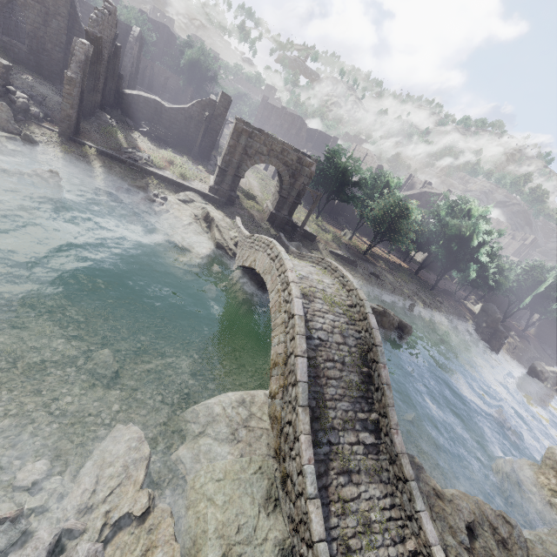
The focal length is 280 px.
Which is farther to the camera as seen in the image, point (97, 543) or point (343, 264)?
point (343, 264)

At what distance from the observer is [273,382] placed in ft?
31.9

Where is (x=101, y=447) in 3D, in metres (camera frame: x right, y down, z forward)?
(-4.54, 4.34, 7.14)

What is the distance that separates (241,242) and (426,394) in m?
16.2

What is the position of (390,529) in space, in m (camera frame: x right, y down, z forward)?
(3.16, 7.10, 7.88)

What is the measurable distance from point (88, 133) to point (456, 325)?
1718 inches

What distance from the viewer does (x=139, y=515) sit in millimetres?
5875

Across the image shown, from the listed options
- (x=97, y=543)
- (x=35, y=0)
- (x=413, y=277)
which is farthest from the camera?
(x=413, y=277)

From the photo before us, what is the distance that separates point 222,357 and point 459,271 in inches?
1400

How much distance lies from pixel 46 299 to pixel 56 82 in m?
25.7

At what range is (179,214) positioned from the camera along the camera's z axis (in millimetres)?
19078

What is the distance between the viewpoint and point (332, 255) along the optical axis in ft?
94.1

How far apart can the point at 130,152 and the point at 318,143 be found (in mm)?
65799

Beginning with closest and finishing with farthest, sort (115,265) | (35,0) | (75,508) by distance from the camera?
1. (75,508)
2. (115,265)
3. (35,0)

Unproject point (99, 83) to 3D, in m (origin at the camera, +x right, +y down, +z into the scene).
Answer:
(-13.50, -14.74, 21.02)

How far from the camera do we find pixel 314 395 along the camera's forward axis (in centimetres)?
920

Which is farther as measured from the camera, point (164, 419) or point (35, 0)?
point (35, 0)

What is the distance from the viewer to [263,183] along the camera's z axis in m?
38.2

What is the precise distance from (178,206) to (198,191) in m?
3.17

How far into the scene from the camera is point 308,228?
93.8 ft

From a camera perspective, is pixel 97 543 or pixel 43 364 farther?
pixel 43 364

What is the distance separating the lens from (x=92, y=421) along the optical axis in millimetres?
7793

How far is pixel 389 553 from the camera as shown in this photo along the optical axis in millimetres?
7531
